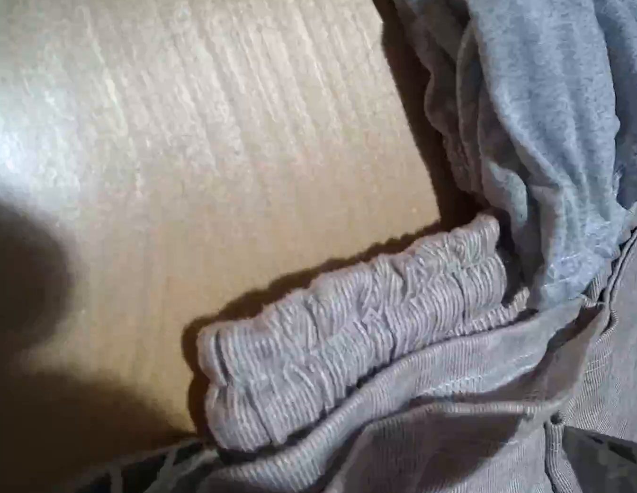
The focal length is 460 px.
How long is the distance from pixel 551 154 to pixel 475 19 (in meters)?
0.04

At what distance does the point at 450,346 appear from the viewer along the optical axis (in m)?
0.13

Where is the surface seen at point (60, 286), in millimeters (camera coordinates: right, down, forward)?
(-52, 8, 97)

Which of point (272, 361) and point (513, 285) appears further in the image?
point (513, 285)

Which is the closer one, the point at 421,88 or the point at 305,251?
the point at 305,251

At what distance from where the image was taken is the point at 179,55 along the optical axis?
111mm

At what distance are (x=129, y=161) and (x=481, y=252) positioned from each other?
0.10m

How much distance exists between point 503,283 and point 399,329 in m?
0.04

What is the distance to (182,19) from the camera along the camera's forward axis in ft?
0.36

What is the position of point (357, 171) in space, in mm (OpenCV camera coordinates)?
(11, -23, 142)

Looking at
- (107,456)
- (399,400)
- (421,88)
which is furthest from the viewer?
(421,88)

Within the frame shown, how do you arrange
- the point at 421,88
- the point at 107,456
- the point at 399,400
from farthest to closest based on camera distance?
1. the point at 421,88
2. the point at 399,400
3. the point at 107,456

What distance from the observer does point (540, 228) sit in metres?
0.14

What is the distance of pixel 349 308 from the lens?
11.5 centimetres

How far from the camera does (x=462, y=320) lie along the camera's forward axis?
0.13m

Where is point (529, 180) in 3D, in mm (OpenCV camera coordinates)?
(63, -22, 134)

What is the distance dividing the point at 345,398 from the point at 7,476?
2.94 inches

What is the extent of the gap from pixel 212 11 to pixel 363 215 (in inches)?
2.65

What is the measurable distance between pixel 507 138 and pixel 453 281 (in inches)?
1.85

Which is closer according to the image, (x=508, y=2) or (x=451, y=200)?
(x=508, y=2)

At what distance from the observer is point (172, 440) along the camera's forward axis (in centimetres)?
10.9

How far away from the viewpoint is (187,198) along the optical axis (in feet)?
0.37

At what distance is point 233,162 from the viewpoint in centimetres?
11.9
